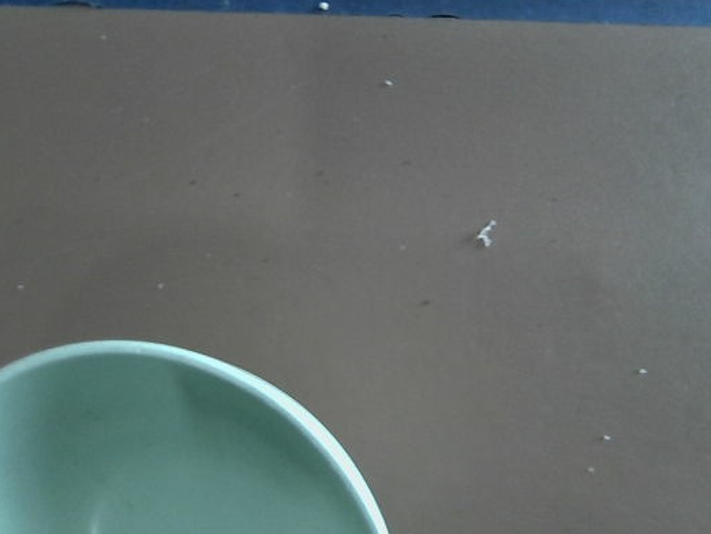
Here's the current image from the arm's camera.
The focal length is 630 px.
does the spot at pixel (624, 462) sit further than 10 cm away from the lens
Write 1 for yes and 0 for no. 1
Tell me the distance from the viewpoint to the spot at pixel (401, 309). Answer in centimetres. 21.3 cm
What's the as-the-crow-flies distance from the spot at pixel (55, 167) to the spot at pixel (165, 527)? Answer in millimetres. 133 mm
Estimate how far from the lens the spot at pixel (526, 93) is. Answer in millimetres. 210 mm
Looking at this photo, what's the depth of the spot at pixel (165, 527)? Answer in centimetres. 18.7 cm
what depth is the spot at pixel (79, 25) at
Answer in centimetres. 22.8 cm
